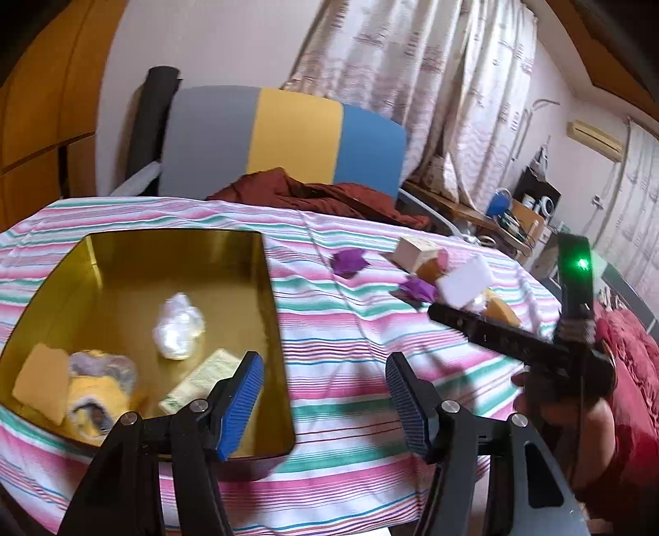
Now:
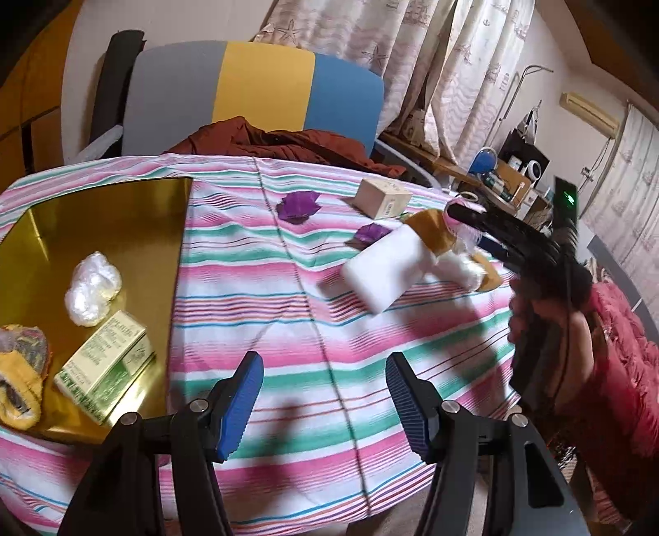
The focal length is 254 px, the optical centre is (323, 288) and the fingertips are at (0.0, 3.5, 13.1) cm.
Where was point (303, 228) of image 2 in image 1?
[354, 282]
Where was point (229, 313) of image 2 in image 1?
[308, 354]
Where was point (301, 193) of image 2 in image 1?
[352, 251]
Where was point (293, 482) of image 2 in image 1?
[367, 485]
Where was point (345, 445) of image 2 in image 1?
[404, 455]
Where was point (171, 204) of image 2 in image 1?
[239, 254]
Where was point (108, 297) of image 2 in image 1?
[195, 335]
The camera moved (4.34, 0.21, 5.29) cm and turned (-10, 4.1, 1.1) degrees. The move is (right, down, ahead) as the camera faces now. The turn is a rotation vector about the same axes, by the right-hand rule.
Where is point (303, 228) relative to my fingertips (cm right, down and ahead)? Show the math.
Same point in image 1: (354, 282)
Lens distortion: small
With the camera's turn undone = (354, 282) rotated by (10, -4.1, -1.1) degrees = (336, 237)
Disparity in x = 336 - 303 = 33 px
Pixels from centre = 336 - 323 = 13 px
Depth = (focal length · move right - pixels from centre · move ahead) / disparity = (254 · 4.34 - 13 · 5.29) / 33 = (1102.36 - 68.77) / 33 = 1033.59 / 33 = 31.3 cm
Right of the camera ≈ -2.6 cm
Down from the camera ≈ -7.5 cm
From the fingertips = (right, down, depth) - fingertips = (-2.6, -7.5, 31.3) - (0.0, 3.5, 13.1) = (-2.6, -11.0, 18.2) cm
If I closed now, would that point be between the fingertips? no
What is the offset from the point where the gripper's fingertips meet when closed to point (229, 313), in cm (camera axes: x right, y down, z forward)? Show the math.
Same point in image 1: (308, 354)
Lens distortion: too large to triangulate
Depth by eye ≈ 19.1 cm
Right of the camera ≈ -7.5 cm
Down from the camera ≈ 2.0 cm
From the fingertips = (right, down, depth) - fingertips = (-7.5, 2.0, 19.1) - (0.0, 3.5, 13.1) = (-7.5, -1.5, 6.0) cm
If I closed now, would that point be between the fingertips? no
